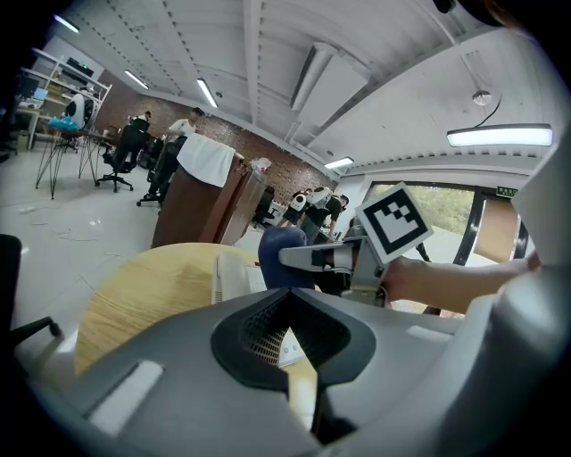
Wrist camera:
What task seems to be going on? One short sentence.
Someone seems to be using a hand-held gripper beside a round table in an office.
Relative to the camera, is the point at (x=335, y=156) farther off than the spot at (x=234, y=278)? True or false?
True
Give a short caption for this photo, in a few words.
Gripper's view of a busy office
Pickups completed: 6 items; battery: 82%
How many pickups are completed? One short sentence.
6 items have been picked up.
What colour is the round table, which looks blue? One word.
Tan
